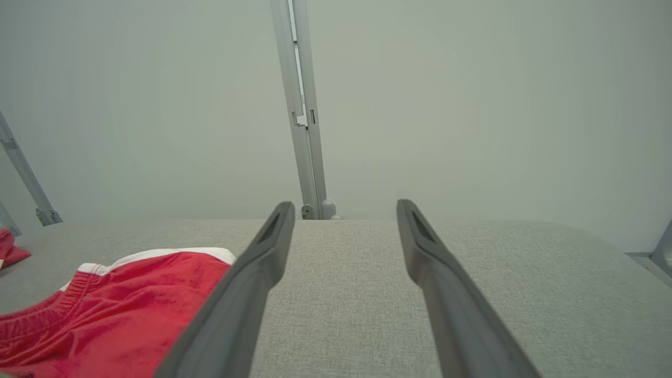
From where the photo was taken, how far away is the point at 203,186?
78.5 cm

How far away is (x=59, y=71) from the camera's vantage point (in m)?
0.690

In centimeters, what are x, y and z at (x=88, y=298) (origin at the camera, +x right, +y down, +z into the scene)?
(-23.0, 10.2, 23.1)

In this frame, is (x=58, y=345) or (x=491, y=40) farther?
(x=491, y=40)

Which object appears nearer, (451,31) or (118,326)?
(118,326)

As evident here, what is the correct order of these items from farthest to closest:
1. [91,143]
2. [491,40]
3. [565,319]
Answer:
[91,143] → [491,40] → [565,319]

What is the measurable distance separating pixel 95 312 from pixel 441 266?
295 millimetres

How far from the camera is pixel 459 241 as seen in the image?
1.149 ft

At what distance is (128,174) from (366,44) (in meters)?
0.811

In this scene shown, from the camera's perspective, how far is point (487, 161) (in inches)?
25.34

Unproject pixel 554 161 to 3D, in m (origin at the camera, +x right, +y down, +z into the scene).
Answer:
(0.535, -0.066, 0.618)

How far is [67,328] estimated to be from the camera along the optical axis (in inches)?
8.03

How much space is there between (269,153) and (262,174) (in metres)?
0.068

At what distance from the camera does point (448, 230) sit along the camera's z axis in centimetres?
38.5

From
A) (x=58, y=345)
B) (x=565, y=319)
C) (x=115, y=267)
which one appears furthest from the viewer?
(x=115, y=267)

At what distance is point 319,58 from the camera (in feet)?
1.992

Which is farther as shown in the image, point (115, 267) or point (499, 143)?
point (499, 143)

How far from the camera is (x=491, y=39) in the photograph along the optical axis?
0.538 m

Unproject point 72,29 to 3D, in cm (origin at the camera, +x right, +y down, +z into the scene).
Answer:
(-69.3, -42.2, 63.7)

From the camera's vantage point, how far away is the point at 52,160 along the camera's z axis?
82.7 cm

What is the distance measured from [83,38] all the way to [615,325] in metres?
1.141

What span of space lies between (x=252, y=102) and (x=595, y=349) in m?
0.718

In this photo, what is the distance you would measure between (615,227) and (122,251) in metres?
1.104
